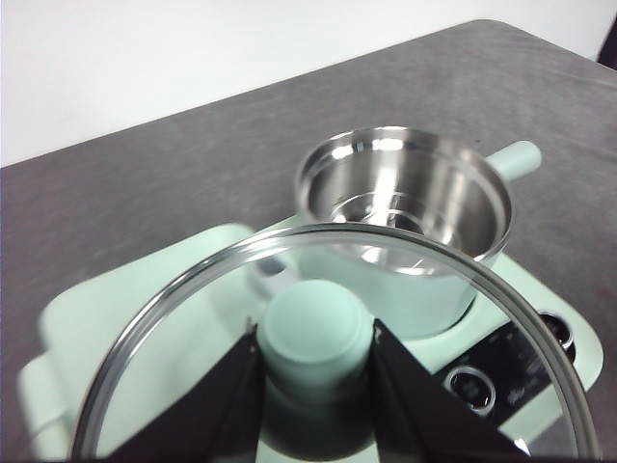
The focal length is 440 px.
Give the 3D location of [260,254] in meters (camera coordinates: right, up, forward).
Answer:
(-0.023, -0.009, 0.182)

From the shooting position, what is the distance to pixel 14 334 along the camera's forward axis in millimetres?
386

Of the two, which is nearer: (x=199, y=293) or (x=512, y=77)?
(x=199, y=293)

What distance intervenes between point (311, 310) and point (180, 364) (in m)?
0.200

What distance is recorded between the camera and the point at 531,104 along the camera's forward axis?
67.8cm

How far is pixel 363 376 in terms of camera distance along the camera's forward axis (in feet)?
0.343

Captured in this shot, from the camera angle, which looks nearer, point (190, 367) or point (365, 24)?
point (190, 367)

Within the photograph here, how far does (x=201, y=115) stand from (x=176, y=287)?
514 millimetres

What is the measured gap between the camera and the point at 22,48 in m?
0.477

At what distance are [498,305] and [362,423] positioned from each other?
7.7cm

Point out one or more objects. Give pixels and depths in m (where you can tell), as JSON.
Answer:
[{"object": "mint-green steamer", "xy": [405, 207], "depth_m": 0.384}, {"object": "glass lid", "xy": [318, 339]}]

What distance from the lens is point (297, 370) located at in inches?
3.97

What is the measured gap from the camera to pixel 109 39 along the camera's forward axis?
20.56 inches

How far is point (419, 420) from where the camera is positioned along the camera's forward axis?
7.4 cm

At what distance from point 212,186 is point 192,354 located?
0.280m

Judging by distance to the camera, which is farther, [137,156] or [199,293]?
[137,156]

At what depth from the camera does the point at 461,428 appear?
0.072 meters

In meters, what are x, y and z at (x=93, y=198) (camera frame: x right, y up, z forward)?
(-0.256, 0.039, 0.508)
